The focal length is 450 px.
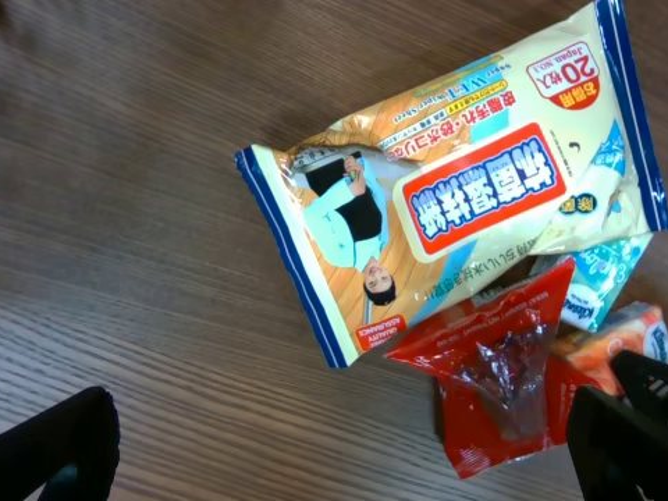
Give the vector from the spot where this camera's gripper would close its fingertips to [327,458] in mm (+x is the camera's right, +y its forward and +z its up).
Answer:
(-5, 217, -110)

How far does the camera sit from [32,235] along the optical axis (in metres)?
0.254

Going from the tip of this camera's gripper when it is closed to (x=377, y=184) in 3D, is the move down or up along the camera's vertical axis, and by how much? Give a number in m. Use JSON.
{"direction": "up", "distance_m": 0.068}

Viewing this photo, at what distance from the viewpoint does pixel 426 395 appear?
0.311 metres

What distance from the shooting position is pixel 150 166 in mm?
254

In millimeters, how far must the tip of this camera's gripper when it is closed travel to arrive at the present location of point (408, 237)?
160

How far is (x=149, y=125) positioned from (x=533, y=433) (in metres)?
0.278

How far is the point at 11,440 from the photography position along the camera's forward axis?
2.76 inches

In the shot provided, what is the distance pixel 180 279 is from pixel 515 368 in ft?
0.646

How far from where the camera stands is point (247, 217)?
26.7 cm

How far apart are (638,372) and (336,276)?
19.2 cm

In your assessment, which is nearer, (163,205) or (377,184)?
(377,184)

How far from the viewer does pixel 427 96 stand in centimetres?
24.0

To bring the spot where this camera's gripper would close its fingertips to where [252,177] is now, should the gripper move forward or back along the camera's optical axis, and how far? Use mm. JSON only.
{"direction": "forward", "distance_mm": 137}

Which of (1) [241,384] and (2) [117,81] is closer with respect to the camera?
(2) [117,81]

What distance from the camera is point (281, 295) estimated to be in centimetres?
28.1

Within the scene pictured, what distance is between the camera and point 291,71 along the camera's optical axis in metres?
0.252

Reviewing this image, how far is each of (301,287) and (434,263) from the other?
75mm

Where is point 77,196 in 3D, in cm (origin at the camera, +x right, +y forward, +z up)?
(-14.3, 25.3, 3.0)

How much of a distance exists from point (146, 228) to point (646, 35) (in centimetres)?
32.5

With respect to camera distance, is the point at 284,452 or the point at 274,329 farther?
the point at 284,452

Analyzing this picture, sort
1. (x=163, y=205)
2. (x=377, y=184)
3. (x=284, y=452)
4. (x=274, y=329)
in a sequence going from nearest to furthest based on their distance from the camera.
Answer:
(x=377, y=184)
(x=163, y=205)
(x=274, y=329)
(x=284, y=452)

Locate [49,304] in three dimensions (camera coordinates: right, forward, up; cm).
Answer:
(-16.5, 26.4, -3.1)

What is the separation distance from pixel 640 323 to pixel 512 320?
5.02 inches

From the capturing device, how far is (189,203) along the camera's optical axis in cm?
26.1

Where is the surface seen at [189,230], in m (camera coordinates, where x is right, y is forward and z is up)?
(-0.084, 0.265, 0.012)

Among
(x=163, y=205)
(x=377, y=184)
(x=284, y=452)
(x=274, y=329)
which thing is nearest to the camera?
(x=377, y=184)
